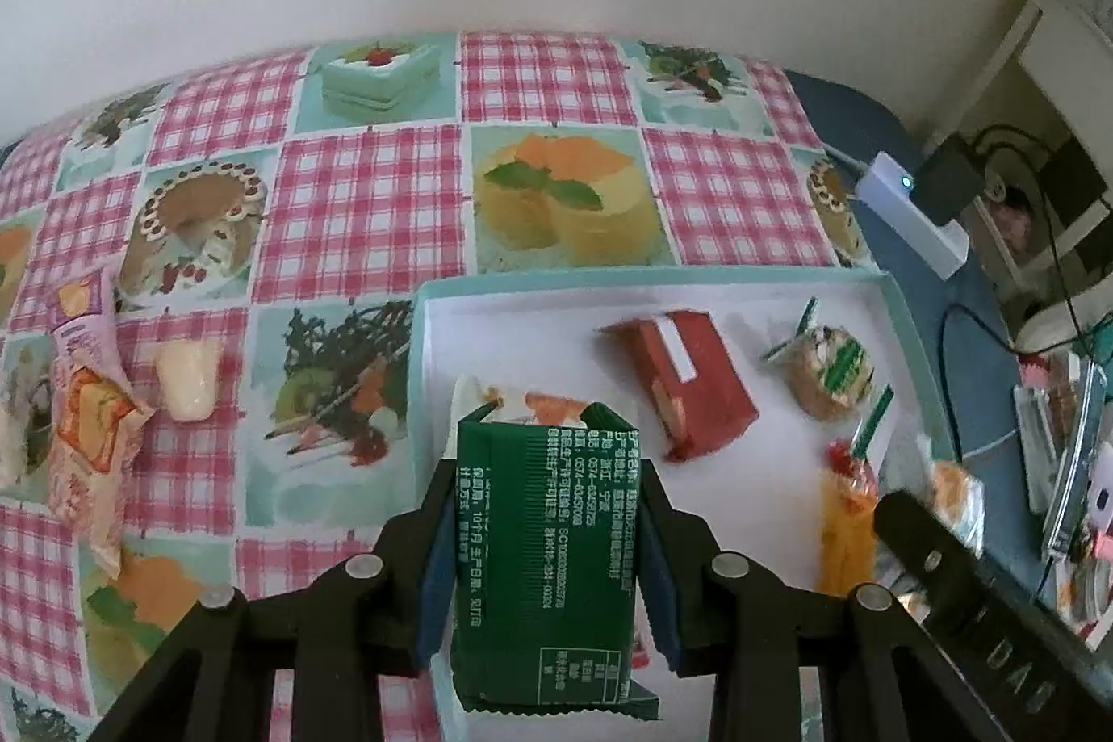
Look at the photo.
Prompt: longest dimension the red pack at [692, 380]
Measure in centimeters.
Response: 6.7 centimeters

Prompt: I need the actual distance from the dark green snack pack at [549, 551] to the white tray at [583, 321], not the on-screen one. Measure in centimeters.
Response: 16.2 centimeters

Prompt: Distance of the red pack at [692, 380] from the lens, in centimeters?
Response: 21.4 centimeters

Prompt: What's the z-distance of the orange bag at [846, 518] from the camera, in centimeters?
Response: 19.6 centimeters

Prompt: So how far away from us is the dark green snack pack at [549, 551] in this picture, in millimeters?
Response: 95 millimeters

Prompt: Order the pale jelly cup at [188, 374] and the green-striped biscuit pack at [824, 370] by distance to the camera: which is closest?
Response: The pale jelly cup

